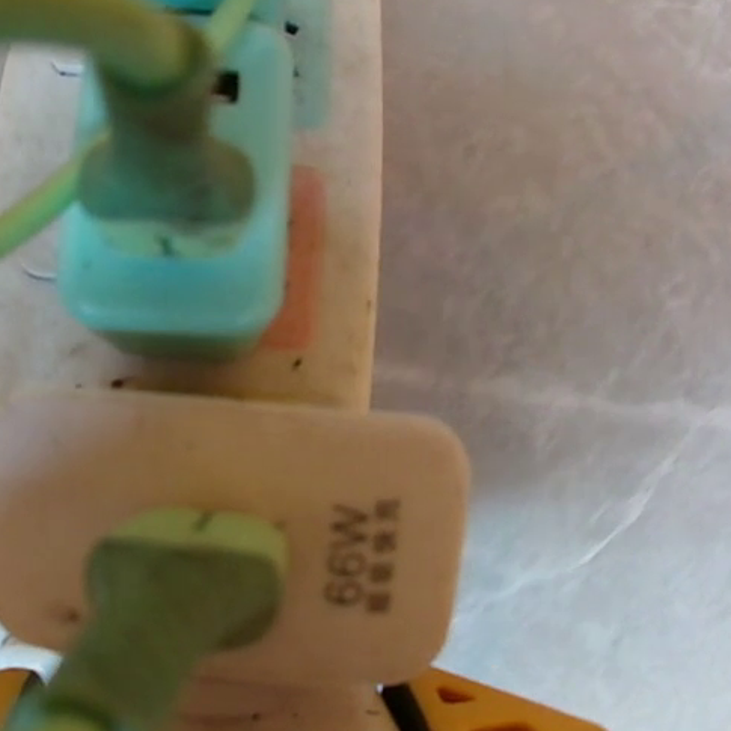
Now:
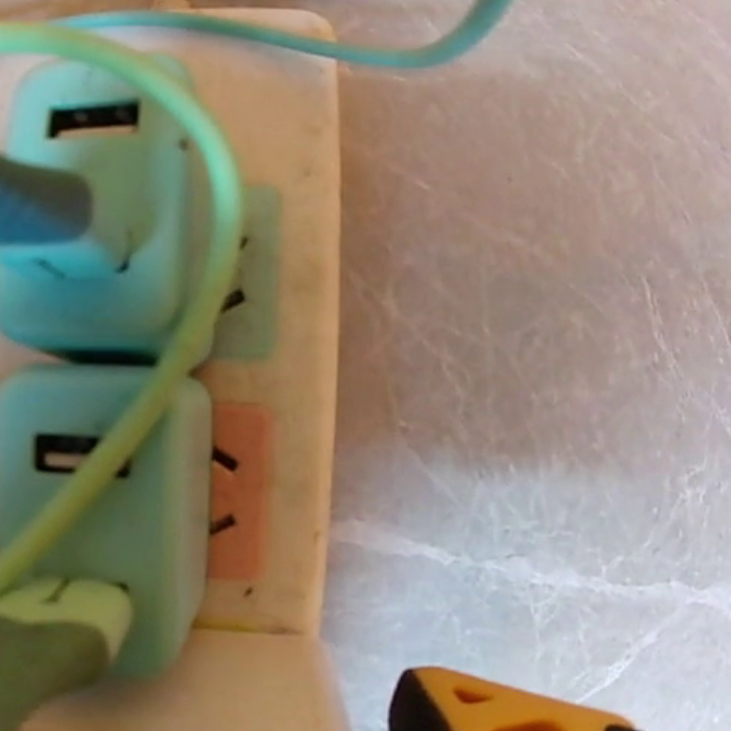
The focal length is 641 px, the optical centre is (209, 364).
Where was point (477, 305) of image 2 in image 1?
[411, 124]
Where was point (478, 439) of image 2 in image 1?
[436, 252]
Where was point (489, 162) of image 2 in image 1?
[402, 2]
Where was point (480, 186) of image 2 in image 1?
[396, 22]
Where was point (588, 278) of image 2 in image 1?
[520, 95]
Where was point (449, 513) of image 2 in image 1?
[420, 330]
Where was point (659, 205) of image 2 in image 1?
[580, 31]
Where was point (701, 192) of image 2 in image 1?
[622, 20]
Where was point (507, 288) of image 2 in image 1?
[438, 108]
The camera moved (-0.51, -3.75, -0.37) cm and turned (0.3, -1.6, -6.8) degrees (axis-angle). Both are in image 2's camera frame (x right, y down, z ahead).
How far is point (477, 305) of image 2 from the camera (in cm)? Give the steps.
Match in image 1: (411, 124)
Lens distortion: too large to triangulate
Estimated depth ≈ 14.6 cm
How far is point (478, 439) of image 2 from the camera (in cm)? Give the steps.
Match in image 1: (436, 252)
Lens distortion: too large to triangulate
Estimated depth ≈ 14.5 cm
